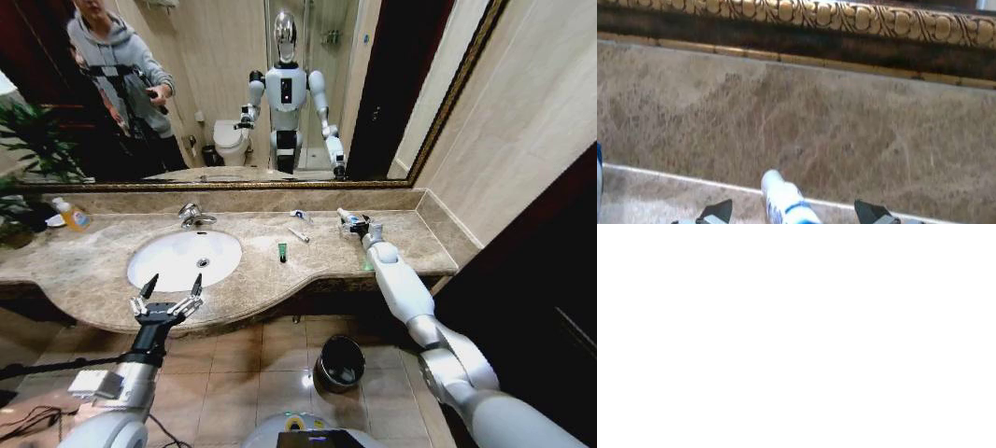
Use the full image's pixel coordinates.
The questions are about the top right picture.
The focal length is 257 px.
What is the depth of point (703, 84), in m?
0.306
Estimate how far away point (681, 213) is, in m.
0.278
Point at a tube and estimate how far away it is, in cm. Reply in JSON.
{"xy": [784, 205], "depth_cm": 24.4}
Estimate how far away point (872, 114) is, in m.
0.286
